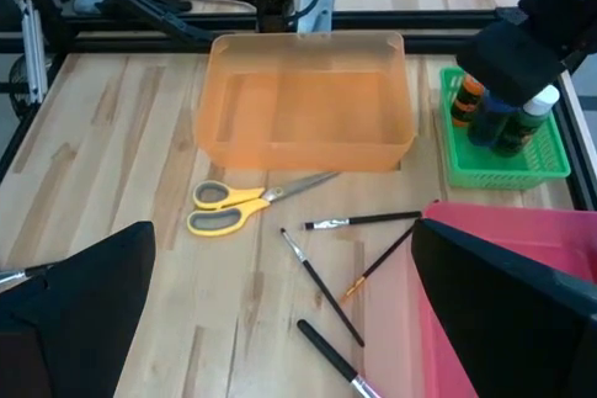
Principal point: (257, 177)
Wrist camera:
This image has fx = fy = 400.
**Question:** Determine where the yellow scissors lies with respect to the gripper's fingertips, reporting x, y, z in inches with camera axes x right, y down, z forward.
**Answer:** (-1.8, 0.8, 15.0)

